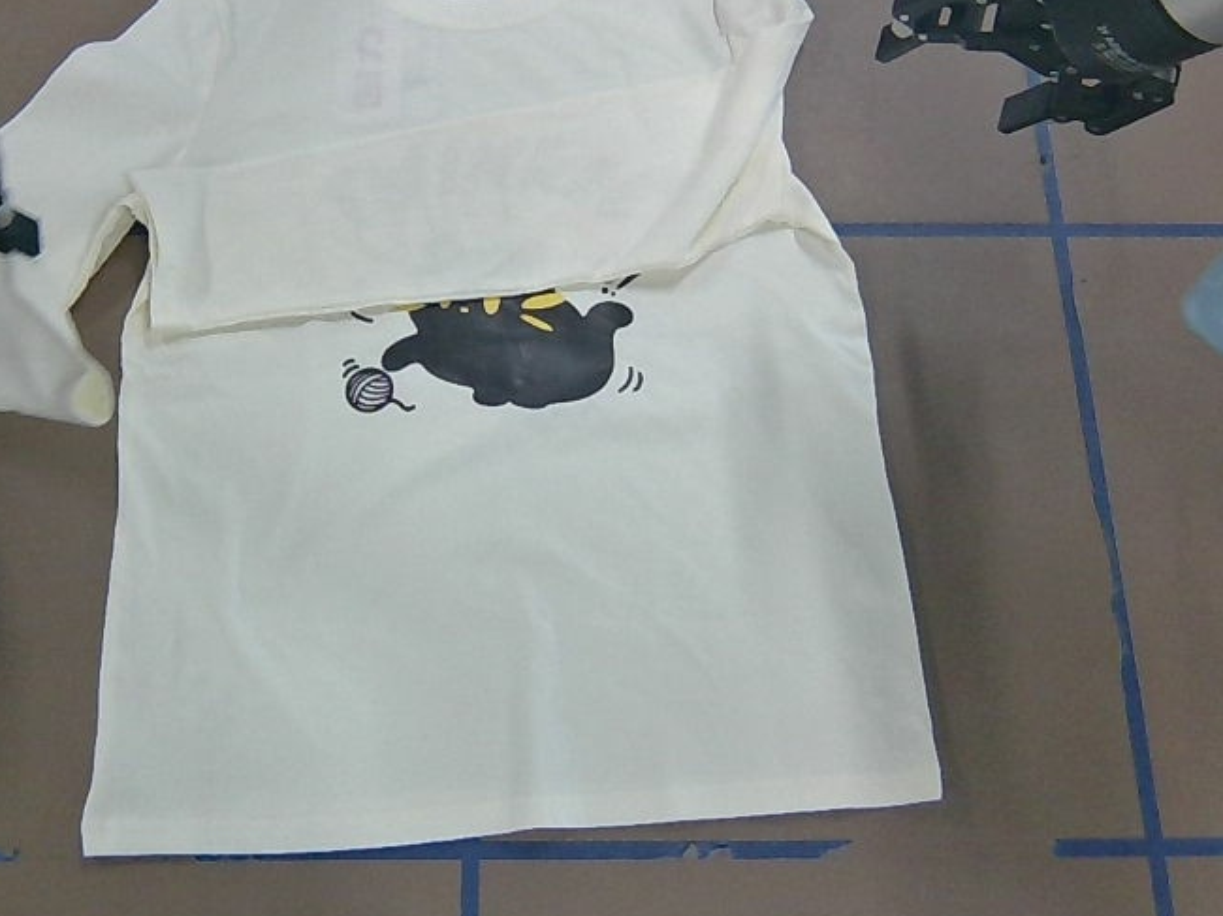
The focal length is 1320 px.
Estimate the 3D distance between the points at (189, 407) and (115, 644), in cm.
15.6
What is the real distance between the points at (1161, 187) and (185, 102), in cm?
68.5
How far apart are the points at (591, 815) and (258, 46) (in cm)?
57.2
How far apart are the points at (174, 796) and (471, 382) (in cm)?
30.9
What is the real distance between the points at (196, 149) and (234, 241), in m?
0.07
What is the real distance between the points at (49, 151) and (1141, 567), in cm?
77.2
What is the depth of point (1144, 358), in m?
0.87
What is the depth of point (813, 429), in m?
0.85
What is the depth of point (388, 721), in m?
0.78
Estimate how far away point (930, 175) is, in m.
0.92
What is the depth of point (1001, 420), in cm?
85.5
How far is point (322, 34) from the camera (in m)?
0.95
